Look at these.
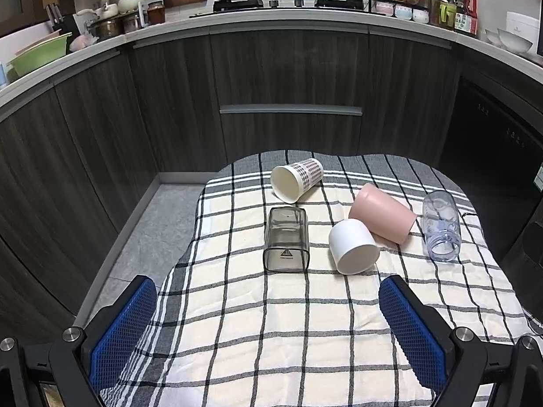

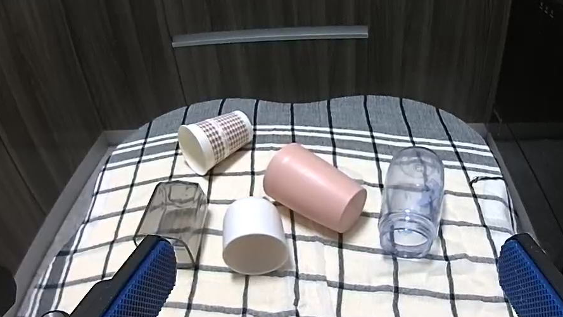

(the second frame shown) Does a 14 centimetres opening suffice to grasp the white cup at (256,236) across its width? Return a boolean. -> True
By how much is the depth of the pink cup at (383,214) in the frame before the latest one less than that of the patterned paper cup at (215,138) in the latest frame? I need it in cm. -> 10.0 centimetres.
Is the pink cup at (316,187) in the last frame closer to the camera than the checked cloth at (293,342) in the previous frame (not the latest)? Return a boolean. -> False
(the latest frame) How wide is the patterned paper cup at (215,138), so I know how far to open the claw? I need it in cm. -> About 6.2 centimetres.
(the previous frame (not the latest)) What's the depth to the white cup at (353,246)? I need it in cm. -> About 35.5 centimetres.
